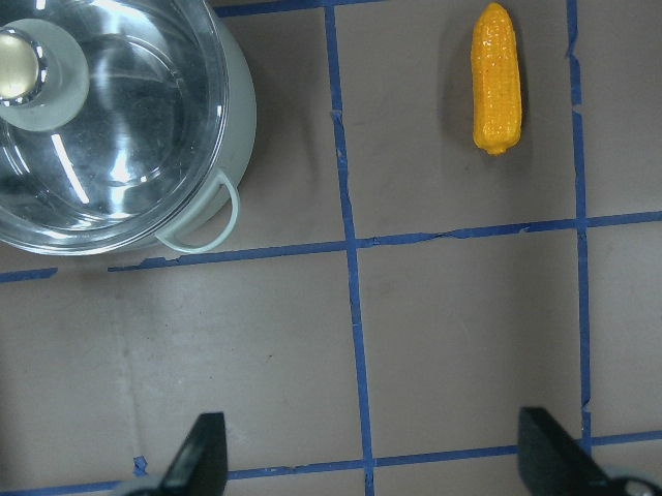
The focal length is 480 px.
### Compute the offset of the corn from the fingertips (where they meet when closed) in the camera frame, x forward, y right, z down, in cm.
27.5, 13.3, -22.1

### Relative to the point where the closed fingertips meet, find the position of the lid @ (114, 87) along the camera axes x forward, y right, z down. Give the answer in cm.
22.8, -19.2, -18.8

